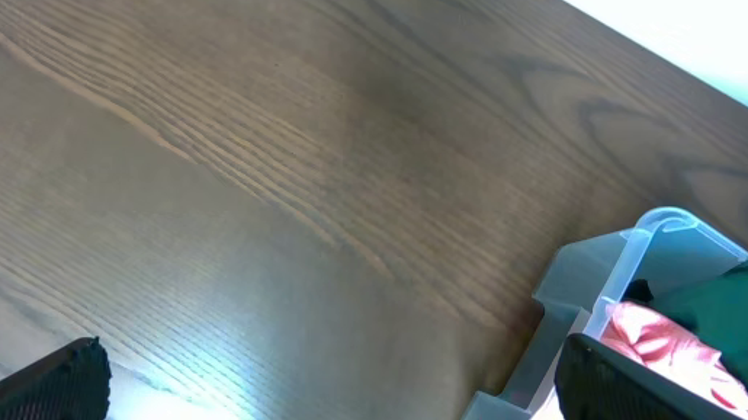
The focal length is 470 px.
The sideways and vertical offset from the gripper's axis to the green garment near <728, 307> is 28.7 centimeters to the right and 14.3 centimeters down.
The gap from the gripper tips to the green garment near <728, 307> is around 37.2 centimeters.
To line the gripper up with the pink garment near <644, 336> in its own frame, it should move 23.4 centimeters to the right and 16.8 centimeters down.
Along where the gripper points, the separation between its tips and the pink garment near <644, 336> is 18.7 centimeters.
